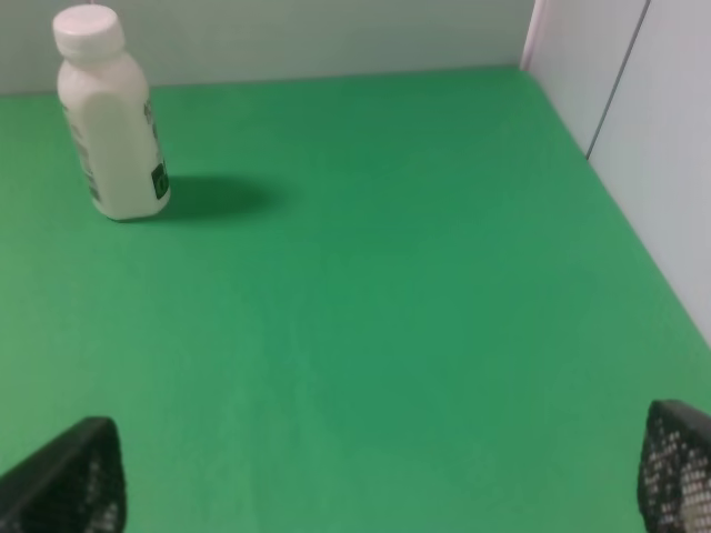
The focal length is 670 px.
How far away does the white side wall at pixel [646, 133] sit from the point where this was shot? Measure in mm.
Roughly 505mm
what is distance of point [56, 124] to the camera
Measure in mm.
Roughly 602mm
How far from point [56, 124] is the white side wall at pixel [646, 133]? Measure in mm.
Roughly 494mm
